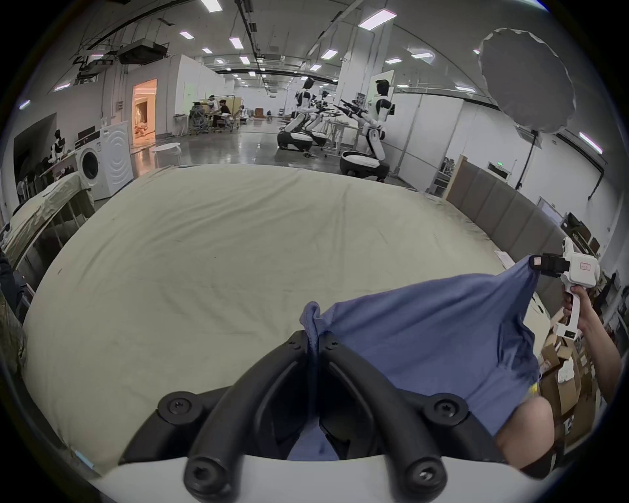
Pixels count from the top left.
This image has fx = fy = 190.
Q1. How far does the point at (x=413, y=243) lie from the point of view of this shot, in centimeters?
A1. 52.9 centimeters

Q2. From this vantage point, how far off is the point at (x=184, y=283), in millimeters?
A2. 276 millimeters

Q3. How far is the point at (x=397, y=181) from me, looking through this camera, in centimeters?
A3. 308.9 centimeters

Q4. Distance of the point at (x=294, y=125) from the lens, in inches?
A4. 124.4 inches

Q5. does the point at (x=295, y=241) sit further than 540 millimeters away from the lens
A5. No

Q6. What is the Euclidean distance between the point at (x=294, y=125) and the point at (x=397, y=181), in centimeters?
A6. 229.8 centimeters

